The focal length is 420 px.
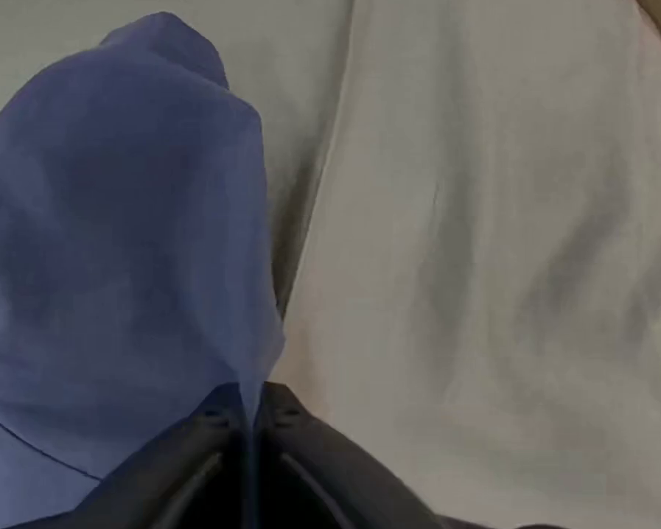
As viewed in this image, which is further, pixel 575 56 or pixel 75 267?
pixel 575 56

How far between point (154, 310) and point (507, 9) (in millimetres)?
295

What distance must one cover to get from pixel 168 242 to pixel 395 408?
104 millimetres

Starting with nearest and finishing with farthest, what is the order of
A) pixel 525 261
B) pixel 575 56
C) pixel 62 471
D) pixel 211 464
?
pixel 211 464, pixel 62 471, pixel 525 261, pixel 575 56

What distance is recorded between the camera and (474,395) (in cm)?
14.8

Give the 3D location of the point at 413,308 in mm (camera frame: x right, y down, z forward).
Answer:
(31, 17, 157)

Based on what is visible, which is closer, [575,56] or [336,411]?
[336,411]

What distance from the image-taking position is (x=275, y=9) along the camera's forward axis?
0.688 ft

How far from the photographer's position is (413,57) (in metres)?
0.208

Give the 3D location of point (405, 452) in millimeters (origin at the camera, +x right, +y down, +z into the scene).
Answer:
(28, 65, 137)

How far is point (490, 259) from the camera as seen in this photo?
0.169 m

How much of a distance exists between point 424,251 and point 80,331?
0.449 ft

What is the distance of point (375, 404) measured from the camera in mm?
142

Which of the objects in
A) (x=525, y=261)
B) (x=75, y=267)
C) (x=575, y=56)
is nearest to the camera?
(x=75, y=267)

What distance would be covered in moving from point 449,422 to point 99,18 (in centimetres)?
27.4

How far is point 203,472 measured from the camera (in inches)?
2.97

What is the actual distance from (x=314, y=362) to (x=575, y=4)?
0.358 meters

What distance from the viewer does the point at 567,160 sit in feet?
0.652

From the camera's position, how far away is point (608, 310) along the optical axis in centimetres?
17.1

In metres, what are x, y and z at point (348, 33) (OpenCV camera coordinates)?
(0.014, -0.126, 0.209)

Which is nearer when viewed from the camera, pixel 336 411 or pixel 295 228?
pixel 336 411

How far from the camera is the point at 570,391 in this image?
0.507 feet

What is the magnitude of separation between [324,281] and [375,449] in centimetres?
6.3
